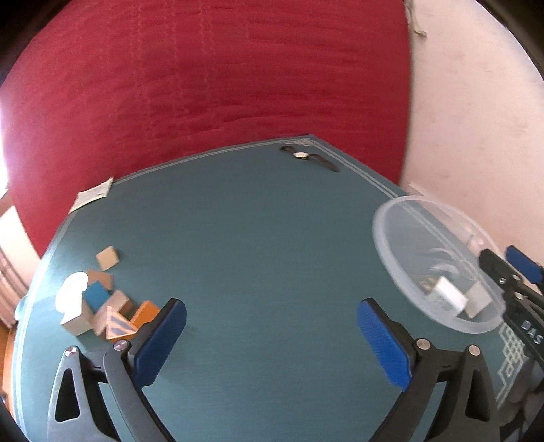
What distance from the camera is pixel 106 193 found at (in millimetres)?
416

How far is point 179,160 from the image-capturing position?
20.26 inches

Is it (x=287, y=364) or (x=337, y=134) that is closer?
(x=287, y=364)

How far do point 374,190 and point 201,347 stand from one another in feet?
1.207

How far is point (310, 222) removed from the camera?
28.6 cm

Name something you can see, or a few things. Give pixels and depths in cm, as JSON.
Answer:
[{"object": "blocks", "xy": [102, 310], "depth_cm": 16.9}]

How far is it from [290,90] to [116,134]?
531 mm

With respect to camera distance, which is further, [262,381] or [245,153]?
[245,153]

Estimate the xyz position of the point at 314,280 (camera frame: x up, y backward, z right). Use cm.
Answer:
(-4.4, -21.5, 4.3)

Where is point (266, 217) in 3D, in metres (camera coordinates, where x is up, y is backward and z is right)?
(0.030, -0.300, -0.009)

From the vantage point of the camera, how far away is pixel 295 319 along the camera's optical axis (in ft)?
0.602

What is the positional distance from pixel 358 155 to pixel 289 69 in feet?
1.354

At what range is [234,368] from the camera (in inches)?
5.92

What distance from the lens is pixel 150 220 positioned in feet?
1.026

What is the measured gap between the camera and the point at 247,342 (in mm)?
168

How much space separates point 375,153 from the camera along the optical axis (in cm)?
72.8

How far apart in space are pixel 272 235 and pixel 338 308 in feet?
0.420
